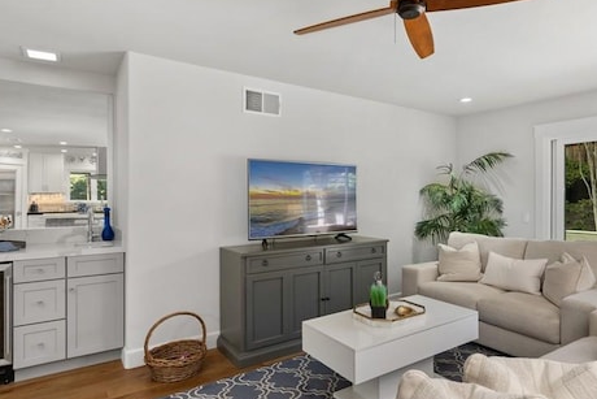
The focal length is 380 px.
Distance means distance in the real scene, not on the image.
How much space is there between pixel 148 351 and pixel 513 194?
440 centimetres

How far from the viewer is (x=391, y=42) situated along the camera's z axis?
9.05ft

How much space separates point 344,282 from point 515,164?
9.24 feet

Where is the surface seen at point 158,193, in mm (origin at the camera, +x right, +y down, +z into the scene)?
(-1143, -55, 3278)

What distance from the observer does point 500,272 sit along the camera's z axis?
11.0 ft

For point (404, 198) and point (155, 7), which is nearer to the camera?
point (155, 7)

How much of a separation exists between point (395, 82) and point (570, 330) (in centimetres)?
259

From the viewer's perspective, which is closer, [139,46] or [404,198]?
[139,46]

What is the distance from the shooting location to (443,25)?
246 centimetres

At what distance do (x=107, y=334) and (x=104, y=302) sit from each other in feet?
0.87

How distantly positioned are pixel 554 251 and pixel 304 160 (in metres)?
2.51

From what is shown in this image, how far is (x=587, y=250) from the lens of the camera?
3035mm

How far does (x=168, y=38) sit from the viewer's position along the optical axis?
9.33 feet

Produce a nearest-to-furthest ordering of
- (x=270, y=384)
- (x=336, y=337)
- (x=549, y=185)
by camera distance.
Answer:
(x=336, y=337) < (x=270, y=384) < (x=549, y=185)

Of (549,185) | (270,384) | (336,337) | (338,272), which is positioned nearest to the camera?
(336,337)

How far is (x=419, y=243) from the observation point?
498 centimetres

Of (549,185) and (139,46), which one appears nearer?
(139,46)

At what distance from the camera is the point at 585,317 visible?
238 cm

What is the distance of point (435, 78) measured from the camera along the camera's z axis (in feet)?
11.7

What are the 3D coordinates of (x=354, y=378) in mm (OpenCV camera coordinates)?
(315, 976, 2061)

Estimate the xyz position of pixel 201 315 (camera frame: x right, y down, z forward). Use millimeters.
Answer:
(-843, 1028, 3485)

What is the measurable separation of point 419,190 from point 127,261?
352cm

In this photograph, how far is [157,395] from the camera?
2.70 meters
